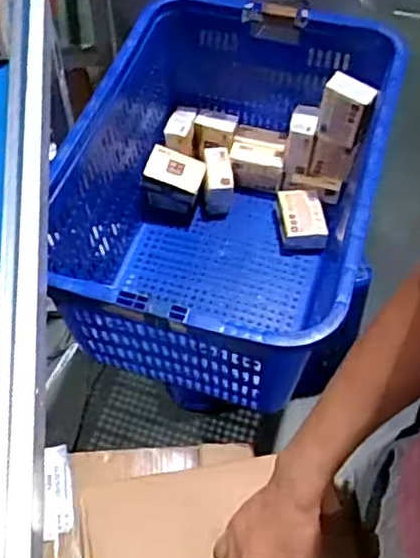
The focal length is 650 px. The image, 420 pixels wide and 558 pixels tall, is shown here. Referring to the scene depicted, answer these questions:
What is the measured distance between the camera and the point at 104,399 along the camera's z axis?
1.495 m

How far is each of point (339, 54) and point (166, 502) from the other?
82.7cm

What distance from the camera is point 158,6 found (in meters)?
1.130

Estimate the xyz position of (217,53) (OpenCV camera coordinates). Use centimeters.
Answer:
(1.5, -44.4, 125.9)

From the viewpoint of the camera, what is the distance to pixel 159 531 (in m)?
0.644

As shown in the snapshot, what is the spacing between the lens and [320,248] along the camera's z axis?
1266 millimetres

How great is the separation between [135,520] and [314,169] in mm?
833

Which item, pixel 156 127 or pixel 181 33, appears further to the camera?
pixel 156 127

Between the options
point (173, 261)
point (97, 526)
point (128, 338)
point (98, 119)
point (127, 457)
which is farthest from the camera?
point (173, 261)

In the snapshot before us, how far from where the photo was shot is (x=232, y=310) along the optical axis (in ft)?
3.996

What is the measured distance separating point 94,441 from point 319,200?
28.77 inches

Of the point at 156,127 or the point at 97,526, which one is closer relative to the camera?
the point at 97,526

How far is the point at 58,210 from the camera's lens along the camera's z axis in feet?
3.692

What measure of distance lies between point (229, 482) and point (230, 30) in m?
0.859

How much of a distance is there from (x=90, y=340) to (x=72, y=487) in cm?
27.2

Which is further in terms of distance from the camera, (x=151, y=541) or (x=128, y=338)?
(x=128, y=338)

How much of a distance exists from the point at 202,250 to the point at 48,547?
646mm

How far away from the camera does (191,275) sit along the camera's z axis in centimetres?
127.5

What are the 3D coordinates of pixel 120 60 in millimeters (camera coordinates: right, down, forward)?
(-159, -390, 1131)

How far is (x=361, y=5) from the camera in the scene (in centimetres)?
175.4

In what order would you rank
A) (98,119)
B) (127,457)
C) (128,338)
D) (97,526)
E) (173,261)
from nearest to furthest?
(97,526) → (127,457) → (128,338) → (98,119) → (173,261)

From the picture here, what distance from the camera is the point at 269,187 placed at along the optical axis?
1339 millimetres

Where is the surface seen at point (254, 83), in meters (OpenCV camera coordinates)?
(0.088, -0.391, 1.285)
